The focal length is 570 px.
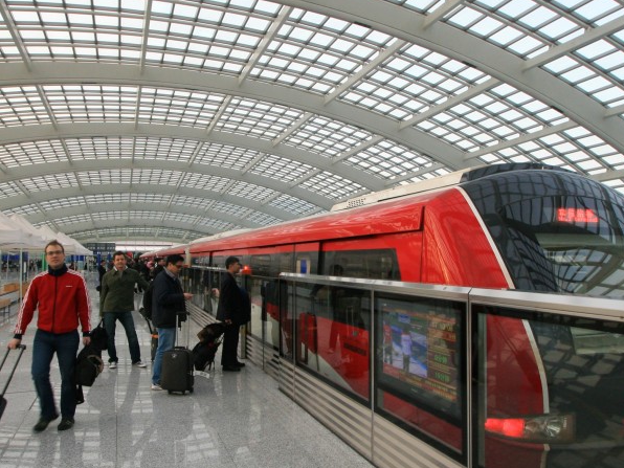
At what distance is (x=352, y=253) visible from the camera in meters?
7.12

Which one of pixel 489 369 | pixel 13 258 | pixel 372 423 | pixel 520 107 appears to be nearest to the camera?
pixel 489 369

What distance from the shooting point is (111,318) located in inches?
353

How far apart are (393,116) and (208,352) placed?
97.0ft

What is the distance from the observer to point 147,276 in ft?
74.5

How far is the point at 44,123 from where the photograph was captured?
39727 millimetres

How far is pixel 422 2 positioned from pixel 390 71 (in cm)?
657

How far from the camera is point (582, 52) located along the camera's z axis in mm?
24792

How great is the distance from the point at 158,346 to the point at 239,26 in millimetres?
22049

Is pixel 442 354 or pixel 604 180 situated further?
pixel 604 180

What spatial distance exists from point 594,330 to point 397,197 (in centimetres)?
548

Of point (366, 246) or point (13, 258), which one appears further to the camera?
point (13, 258)

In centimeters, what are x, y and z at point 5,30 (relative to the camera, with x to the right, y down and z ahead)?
(-1377, -913, 2608)

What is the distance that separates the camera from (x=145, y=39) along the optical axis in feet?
87.5

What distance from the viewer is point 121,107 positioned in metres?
38.2

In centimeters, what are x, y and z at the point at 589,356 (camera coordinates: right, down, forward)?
(131, 58, 268)

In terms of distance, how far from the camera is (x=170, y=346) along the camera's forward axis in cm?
760

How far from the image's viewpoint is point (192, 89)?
31.6m

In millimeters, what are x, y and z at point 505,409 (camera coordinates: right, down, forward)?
(1027, 936, 3021)

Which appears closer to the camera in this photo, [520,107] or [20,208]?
[520,107]

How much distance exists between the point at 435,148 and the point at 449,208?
31.8m

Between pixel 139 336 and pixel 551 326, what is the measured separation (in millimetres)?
10813

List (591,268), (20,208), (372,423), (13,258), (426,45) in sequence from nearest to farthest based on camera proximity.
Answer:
(372,423)
(591,268)
(426,45)
(13,258)
(20,208)
